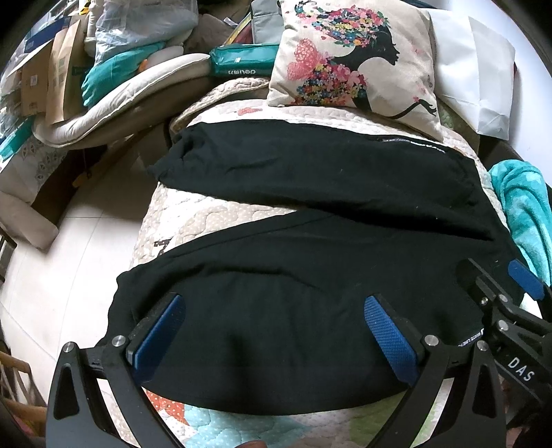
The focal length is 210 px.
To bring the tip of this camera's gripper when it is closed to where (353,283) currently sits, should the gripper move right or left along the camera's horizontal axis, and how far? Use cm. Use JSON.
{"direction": "right", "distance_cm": 6.8}

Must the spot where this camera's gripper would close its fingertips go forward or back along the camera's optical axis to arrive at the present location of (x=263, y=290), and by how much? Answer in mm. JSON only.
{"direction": "forward", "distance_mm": 33}

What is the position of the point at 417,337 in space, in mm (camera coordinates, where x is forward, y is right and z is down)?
(64, 58, 43)

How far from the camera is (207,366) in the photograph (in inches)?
5.05

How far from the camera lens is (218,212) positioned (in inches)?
8.20

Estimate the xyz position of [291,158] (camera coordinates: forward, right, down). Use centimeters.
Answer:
(24.0, 1.9, -8.7)

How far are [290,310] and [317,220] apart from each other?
0.090m

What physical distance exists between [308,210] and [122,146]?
3.869ft

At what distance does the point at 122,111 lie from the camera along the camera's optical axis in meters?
0.308

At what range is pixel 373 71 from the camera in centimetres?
26.2

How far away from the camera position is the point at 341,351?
0.138 meters

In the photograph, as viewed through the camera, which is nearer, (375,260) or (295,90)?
(375,260)

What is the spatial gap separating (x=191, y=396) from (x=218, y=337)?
0.179 feet

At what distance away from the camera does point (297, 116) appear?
12.50 inches

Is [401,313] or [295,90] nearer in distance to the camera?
[401,313]

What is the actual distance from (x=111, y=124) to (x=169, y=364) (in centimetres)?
49.4

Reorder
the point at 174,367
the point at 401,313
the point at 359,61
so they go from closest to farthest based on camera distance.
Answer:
the point at 174,367 → the point at 401,313 → the point at 359,61

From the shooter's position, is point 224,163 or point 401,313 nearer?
point 401,313

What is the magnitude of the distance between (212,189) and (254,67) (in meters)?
0.329

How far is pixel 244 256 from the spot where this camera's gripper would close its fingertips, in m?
0.054

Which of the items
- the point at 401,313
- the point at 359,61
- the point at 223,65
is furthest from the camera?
the point at 223,65

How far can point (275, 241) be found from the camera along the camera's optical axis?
7.32 inches

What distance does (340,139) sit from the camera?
0.880 ft

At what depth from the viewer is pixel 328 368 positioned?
0.429 ft

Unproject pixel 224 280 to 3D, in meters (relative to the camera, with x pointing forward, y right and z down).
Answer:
(0.165, -0.041, 0.039)

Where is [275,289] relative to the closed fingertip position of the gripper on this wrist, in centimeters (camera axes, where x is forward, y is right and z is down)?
(3.4, 0.1, 1.1)

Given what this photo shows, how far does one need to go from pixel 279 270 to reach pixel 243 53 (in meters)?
0.482
